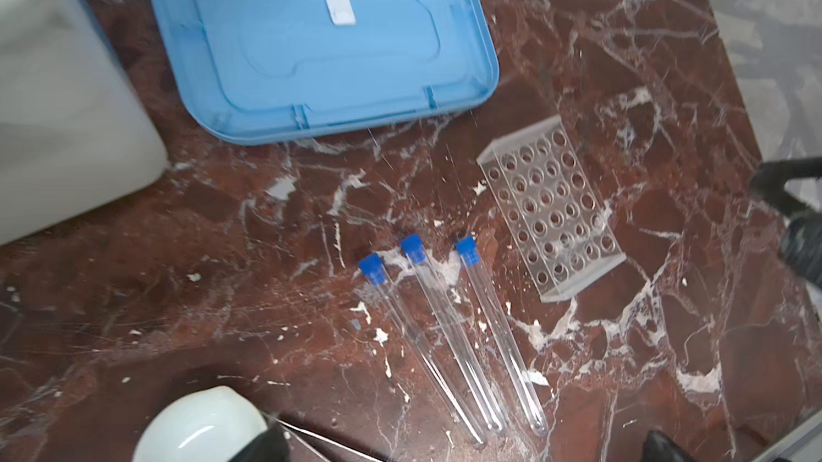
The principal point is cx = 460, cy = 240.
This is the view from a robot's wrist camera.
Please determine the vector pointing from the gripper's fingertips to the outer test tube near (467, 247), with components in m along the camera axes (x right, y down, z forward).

(0.007, -0.047, 0.205)

